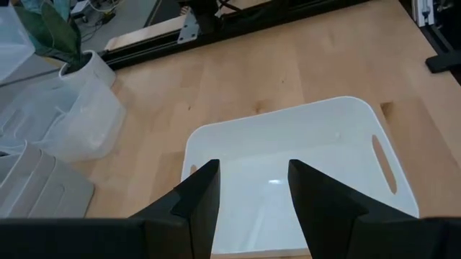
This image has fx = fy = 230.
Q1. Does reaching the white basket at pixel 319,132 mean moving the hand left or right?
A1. Should be right.

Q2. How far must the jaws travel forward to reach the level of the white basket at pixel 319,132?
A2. Estimated 16.4 cm.

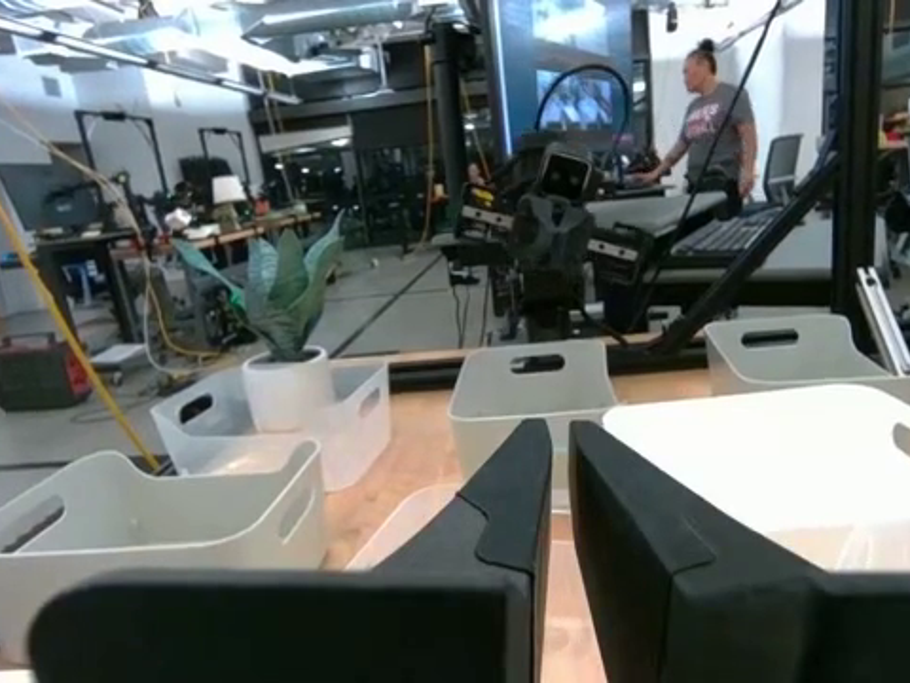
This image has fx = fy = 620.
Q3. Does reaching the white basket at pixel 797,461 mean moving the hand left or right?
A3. Should be right.

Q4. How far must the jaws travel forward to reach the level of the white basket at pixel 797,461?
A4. Estimated 30.3 cm.

